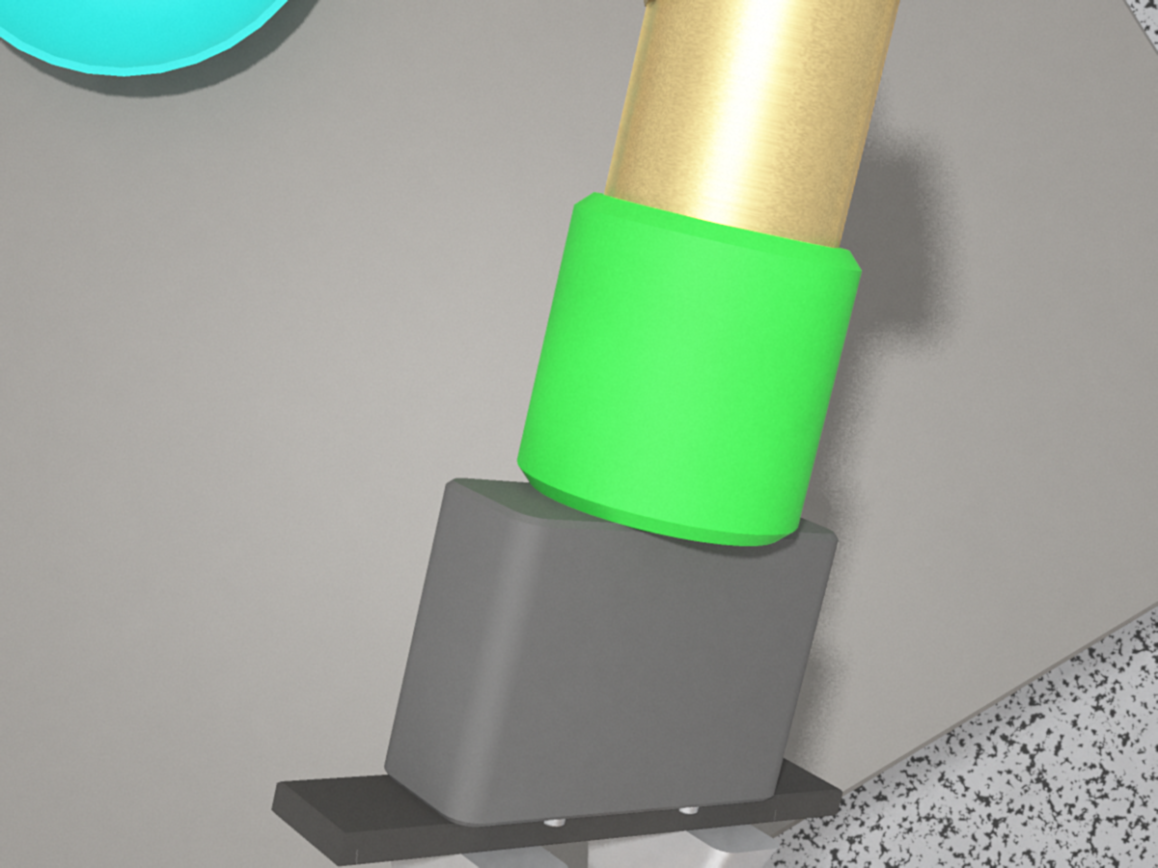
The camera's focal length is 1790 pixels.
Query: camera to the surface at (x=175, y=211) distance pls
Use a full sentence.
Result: The range from the camera to the surface at (x=175, y=211) is 69.6 centimeters.
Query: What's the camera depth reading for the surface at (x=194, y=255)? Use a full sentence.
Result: From the viewpoint of this photo, the surface at (x=194, y=255) is 69.5 centimeters away.
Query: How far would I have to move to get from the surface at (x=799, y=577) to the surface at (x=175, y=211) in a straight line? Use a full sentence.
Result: From the surface at (x=799, y=577) to the surface at (x=175, y=211) it is 41.9 centimeters.
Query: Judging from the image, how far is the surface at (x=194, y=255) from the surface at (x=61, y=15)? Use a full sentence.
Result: The direct distance between the surface at (x=194, y=255) and the surface at (x=61, y=15) works out to 10.4 centimeters.
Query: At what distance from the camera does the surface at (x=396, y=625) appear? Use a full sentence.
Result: The range from the camera to the surface at (x=396, y=625) is 68.4 centimeters.
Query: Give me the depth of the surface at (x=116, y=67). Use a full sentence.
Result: Looking through the camera, the surface at (x=116, y=67) is about 66.4 centimeters away.
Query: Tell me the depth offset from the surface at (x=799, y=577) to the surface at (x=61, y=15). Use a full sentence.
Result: Measured from the camera, the surface at (x=61, y=15) sits behind the surface at (x=799, y=577) by 34.3 centimeters.
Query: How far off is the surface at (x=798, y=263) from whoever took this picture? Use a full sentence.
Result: Looking through the camera, the surface at (x=798, y=263) is about 30.5 centimeters away.
